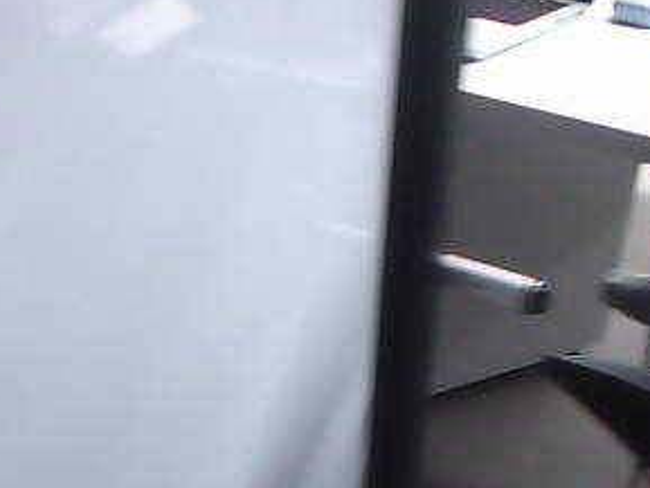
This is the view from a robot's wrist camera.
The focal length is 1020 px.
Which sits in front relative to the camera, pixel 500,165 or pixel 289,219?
Pixel 289,219
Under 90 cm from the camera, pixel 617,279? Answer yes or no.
Yes
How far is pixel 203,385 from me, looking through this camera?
34.4 cm
